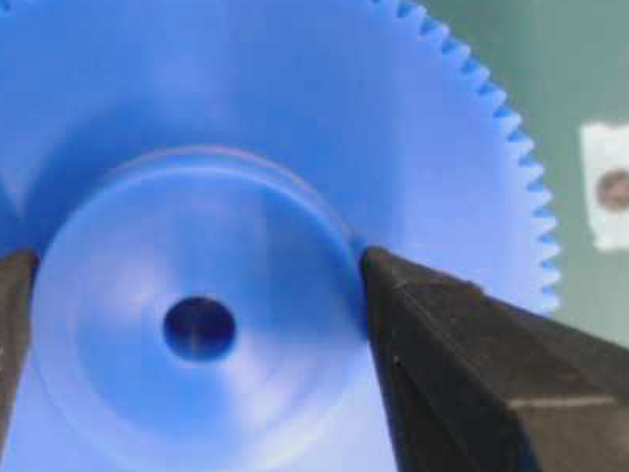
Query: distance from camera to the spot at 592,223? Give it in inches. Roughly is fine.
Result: 10 in.
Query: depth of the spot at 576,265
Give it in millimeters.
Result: 247 mm.
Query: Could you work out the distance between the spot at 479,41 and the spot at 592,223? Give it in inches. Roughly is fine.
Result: 2 in.
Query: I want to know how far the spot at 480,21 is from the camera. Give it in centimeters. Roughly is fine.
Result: 24 cm.
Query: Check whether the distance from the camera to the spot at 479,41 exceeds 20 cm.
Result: Yes.
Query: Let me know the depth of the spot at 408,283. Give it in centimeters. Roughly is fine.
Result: 14 cm.
